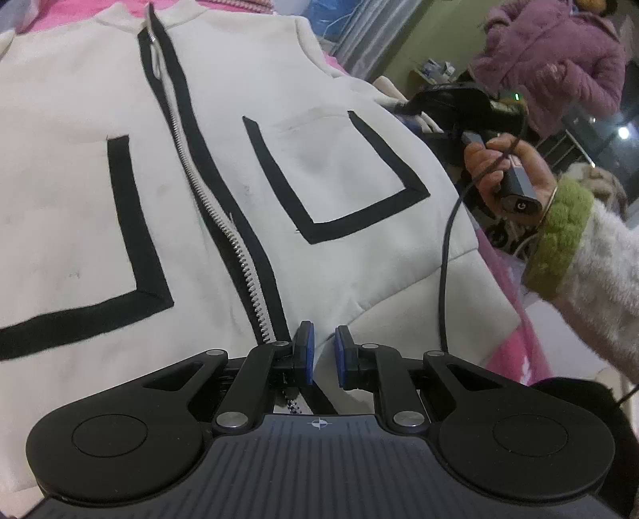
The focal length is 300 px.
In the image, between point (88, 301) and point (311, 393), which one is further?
point (311, 393)

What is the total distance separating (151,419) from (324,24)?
5.871ft

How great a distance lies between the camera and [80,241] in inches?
4.58

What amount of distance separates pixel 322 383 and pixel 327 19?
1.745 meters

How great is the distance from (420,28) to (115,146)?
6.200 feet

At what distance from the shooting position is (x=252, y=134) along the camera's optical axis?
0.215 metres

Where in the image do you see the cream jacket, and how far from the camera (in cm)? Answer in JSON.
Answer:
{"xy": [224, 167], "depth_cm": 18.7}

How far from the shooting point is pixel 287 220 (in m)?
0.191

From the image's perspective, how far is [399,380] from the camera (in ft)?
0.264

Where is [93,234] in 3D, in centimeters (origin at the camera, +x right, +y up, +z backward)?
(-11.9, 1.6, -12.3)

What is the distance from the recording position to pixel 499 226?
1568 mm

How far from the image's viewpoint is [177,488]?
39 millimetres

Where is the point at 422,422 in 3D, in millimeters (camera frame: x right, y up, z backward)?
(24, -37, -61)

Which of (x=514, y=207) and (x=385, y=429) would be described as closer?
(x=385, y=429)

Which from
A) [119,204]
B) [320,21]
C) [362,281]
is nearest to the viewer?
[119,204]

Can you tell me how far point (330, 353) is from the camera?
16.1cm

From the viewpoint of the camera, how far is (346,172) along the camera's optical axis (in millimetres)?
234

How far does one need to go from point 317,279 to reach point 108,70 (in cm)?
25.8
